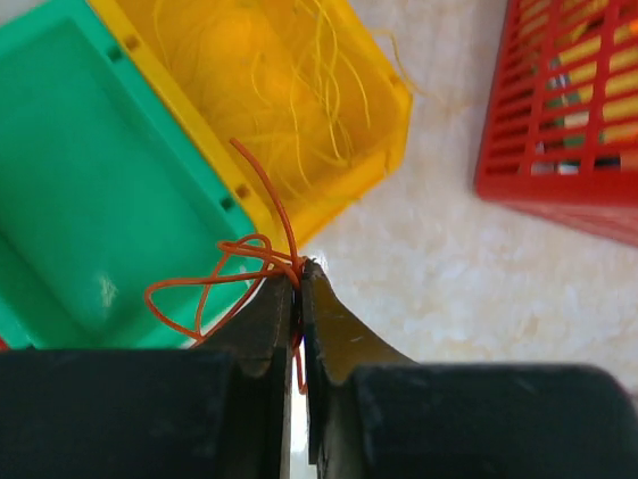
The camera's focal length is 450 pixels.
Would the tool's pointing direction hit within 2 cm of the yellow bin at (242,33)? no
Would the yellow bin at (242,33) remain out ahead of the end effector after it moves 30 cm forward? no
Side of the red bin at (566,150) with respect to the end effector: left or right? right
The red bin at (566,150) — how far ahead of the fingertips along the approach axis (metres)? 0.128
